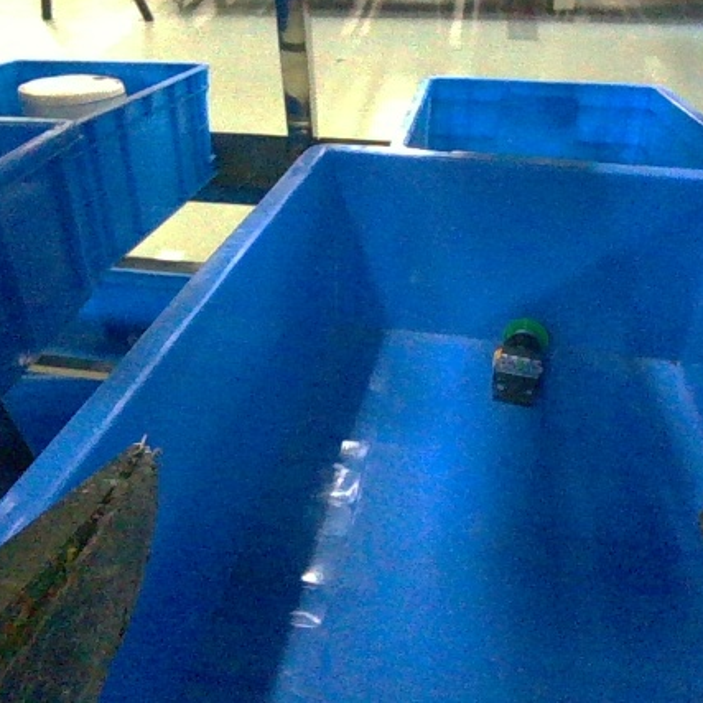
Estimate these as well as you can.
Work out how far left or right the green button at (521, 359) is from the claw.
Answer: Right by 4.3 inches.
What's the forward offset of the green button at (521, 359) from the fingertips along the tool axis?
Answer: 14.7 inches.
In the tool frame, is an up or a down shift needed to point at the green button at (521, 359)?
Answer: Down.
